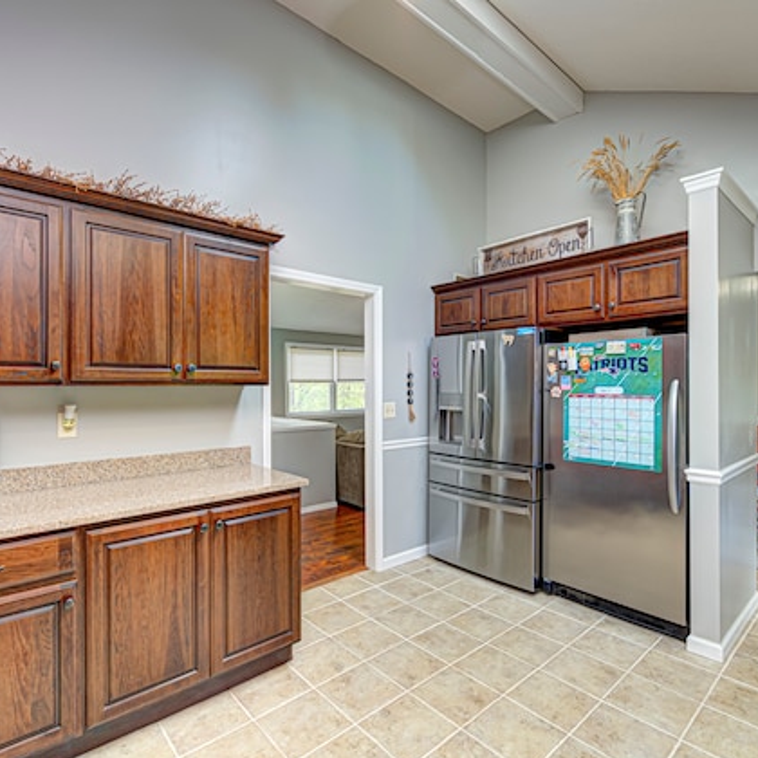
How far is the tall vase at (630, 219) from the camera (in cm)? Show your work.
Opposite edges: (630, 198), (631, 243)
Physical size ≈ 28.6 cm
Size in pixels = √((631 - 630)² + (243 - 198)²) = 45 px
Focal length ≈ 490 px
Depth = focal length × physical size / size in pixels = 490 × 28.6 / 45 = 311.4 cm
